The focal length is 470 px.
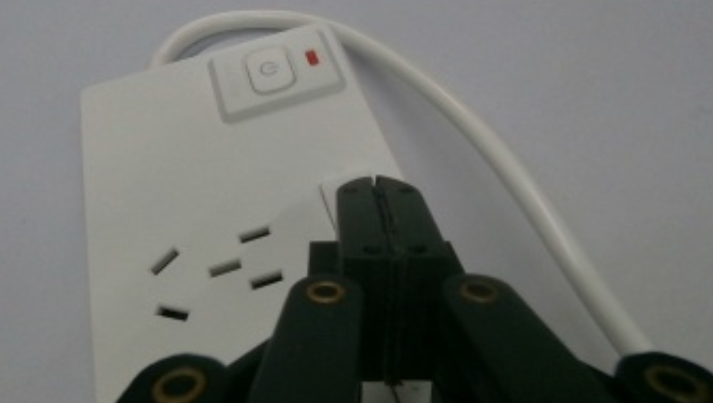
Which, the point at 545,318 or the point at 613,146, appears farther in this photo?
the point at 613,146

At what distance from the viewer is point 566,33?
18.4 centimetres

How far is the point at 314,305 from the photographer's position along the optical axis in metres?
0.070

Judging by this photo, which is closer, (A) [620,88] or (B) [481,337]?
(B) [481,337]

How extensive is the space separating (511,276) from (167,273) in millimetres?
95

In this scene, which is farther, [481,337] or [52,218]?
[52,218]

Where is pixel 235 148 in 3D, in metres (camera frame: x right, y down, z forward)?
(-0.035, -0.015, 0.130)

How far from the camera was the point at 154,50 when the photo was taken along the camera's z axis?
184 millimetres

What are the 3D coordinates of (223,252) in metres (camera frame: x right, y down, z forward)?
(-0.034, 0.013, 0.115)

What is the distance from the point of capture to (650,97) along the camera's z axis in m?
0.169

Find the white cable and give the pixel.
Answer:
(519,180)

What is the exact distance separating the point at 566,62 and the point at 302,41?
100 millimetres

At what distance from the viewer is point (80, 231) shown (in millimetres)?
145

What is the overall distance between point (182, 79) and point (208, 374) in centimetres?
10.9

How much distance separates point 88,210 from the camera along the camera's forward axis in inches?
4.77

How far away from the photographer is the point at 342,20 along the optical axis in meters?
0.190

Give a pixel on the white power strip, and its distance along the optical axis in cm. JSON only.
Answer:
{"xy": [195, 150], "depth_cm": 13.0}

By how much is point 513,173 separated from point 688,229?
63 mm

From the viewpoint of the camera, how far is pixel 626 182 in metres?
0.152

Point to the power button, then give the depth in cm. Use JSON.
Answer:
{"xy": [272, 75], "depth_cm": 14.0}
